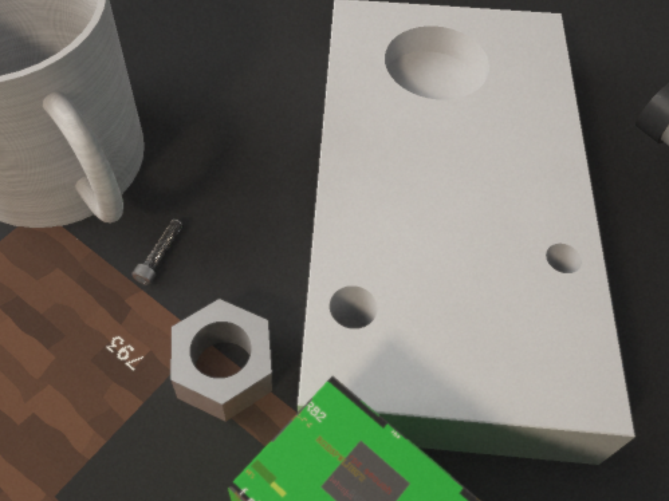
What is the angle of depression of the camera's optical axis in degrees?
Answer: Roughly 58°
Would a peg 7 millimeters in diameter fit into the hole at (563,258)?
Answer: Yes
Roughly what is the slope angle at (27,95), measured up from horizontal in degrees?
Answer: Roughly 90°
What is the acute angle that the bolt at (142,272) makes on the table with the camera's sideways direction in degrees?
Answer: Roughly 67°
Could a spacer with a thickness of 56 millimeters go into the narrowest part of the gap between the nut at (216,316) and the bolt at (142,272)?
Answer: No
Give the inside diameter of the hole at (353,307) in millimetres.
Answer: Roughly 19 millimeters
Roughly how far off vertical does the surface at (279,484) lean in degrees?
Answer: Roughly 90°
